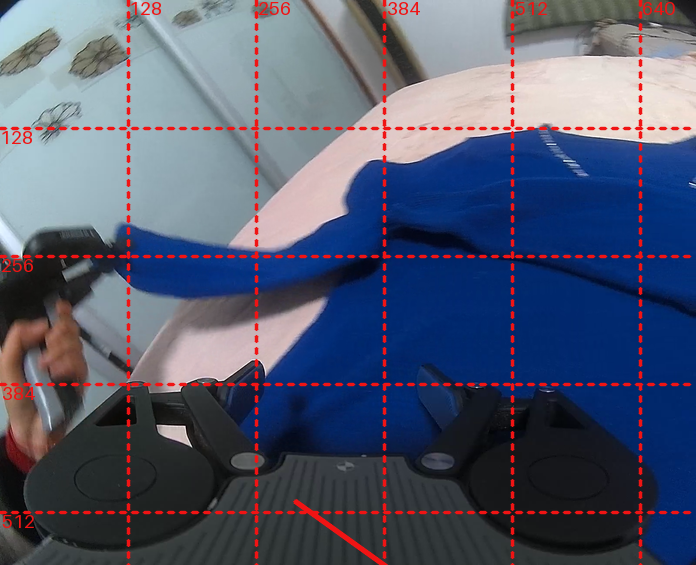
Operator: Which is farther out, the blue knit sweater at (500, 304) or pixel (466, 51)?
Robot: pixel (466, 51)
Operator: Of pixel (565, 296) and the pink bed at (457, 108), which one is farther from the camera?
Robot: the pink bed at (457, 108)
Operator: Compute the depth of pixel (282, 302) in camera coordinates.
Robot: 30.6 centimeters
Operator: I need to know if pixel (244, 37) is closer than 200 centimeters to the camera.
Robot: yep
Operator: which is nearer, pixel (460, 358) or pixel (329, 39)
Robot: pixel (460, 358)
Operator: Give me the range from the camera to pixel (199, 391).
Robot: 8.4 centimeters
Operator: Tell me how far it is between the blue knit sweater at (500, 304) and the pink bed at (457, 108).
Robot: 40.0 centimeters
